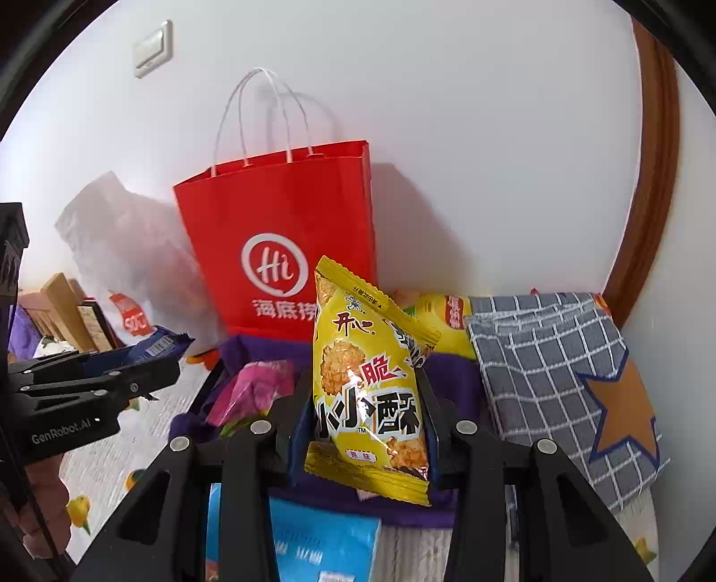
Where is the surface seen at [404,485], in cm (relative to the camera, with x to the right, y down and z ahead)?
(1.3, 5.7, 7.3)

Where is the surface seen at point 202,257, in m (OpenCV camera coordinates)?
(-0.208, -0.061, 0.307)

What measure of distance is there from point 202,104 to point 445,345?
1.619ft

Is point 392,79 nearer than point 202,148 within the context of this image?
Yes

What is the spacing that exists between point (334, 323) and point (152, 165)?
1.574 feet

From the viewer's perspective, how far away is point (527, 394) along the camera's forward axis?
0.911 ft

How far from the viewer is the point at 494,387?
0.267 m

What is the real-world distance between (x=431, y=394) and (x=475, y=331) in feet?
0.870

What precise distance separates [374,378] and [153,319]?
0.394 metres

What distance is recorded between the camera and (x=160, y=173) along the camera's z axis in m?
0.331

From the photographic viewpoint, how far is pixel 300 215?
259mm

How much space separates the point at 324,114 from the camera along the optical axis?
28.7 cm

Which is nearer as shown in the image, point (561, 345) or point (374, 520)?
point (374, 520)

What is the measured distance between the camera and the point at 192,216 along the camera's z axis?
10.55 inches

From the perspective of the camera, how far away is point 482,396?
306 mm

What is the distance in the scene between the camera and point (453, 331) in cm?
36.9

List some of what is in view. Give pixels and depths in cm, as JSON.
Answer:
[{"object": "checked grey cloth", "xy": [560, 372], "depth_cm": 29.7}, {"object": "yellow crisp packet", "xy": [367, 381], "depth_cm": 8.6}, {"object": "purple tray", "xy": [466, 372], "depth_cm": 31.9}, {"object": "pink packet", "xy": [255, 390], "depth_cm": 28.1}]

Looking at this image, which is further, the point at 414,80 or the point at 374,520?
the point at 414,80
